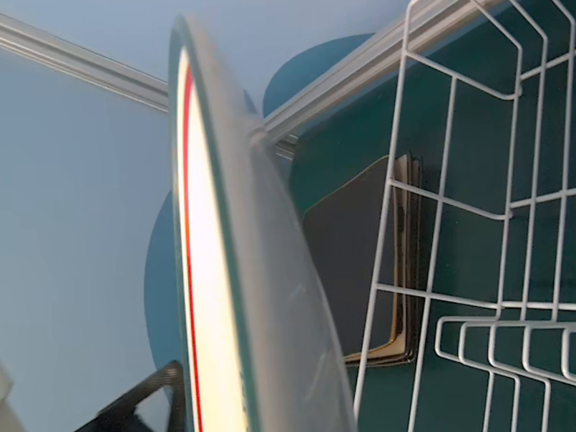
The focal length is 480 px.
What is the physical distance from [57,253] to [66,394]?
7.85 inches

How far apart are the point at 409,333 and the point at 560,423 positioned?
0.521 ft

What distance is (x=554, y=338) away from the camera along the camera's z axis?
13.20 inches

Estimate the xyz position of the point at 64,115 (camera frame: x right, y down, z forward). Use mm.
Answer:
(-344, -146, 803)

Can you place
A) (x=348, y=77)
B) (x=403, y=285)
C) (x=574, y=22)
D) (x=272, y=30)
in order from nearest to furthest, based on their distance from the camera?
1. (x=574, y=22)
2. (x=403, y=285)
3. (x=348, y=77)
4. (x=272, y=30)

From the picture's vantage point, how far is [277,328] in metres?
0.08

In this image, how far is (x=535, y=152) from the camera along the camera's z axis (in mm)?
386

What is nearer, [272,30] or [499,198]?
[499,198]

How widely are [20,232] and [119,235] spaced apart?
13.6 centimetres

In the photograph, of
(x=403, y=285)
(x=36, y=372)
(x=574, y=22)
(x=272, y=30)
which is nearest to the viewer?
(x=574, y=22)

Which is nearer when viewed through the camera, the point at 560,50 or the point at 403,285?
the point at 560,50

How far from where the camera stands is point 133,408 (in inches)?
10.65

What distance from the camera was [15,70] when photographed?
2.557 ft

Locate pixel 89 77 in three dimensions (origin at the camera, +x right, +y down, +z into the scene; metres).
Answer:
(-0.308, -0.204, 0.809)

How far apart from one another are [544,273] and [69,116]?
0.73 m

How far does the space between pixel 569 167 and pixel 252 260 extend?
1.166ft

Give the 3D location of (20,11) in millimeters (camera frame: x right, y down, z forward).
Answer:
(-375, -271, 740)

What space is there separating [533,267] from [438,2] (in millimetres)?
234

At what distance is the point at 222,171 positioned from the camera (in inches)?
3.54

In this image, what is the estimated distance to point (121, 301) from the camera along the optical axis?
0.80m

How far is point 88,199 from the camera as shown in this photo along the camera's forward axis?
80.3 centimetres

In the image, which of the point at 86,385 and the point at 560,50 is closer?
the point at 560,50

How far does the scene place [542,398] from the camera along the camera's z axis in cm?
33.3
